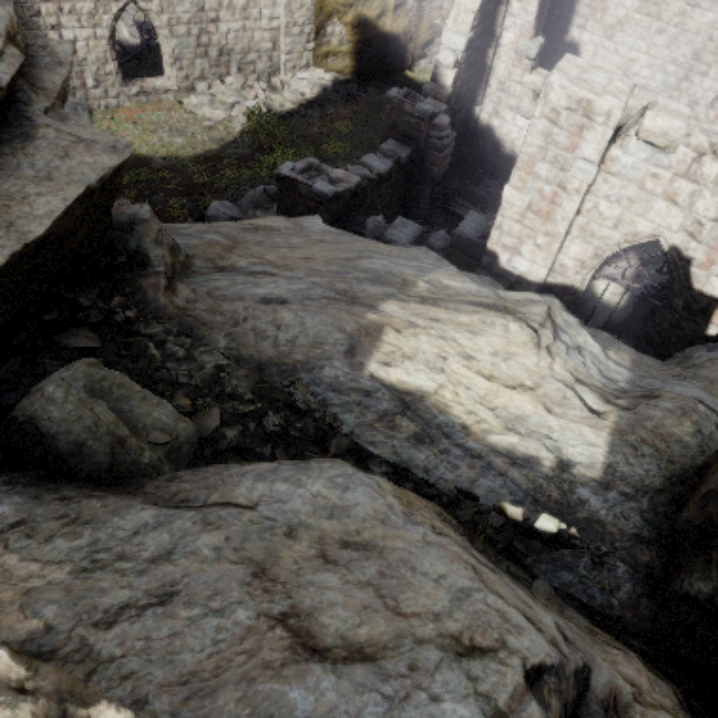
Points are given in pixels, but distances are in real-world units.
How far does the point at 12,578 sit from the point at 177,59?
76.9 ft

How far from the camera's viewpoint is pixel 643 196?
945cm

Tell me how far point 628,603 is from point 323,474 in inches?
95.6

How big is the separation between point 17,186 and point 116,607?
128 inches

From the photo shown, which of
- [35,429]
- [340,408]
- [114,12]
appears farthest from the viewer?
[114,12]

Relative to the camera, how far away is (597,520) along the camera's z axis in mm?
4707

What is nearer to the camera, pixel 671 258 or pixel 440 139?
pixel 671 258

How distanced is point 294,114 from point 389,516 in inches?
888

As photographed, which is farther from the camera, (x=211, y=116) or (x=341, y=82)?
(x=341, y=82)

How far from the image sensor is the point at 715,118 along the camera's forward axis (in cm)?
1647

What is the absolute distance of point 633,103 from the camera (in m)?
25.6

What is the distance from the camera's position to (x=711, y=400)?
596 cm

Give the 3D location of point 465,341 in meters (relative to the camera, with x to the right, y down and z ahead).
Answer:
(1.05, -0.18, 5.80)

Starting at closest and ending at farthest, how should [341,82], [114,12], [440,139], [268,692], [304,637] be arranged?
1. [268,692]
2. [304,637]
3. [440,139]
4. [114,12]
5. [341,82]

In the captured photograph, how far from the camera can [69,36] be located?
20.7m

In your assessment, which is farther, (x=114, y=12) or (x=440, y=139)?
(x=114, y=12)

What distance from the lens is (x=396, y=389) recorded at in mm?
5345

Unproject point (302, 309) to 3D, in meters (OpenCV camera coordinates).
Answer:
(-0.50, -0.49, 5.86)

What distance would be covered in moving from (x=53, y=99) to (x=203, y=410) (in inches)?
130

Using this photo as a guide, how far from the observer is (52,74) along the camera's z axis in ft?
19.6

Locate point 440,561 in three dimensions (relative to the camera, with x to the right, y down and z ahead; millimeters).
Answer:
(480, 1123, 3475)

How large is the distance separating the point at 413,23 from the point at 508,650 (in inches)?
1085

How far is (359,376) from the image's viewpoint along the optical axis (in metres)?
5.37
